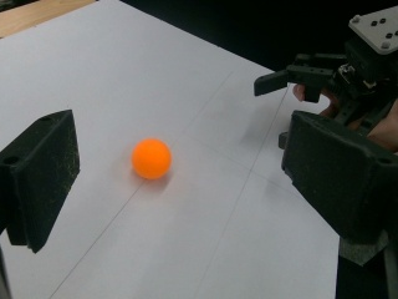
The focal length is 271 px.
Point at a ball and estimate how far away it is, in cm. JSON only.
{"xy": [151, 157], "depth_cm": 25.5}
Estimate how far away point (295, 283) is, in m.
0.24
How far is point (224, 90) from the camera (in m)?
0.42
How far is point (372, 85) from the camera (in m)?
0.27
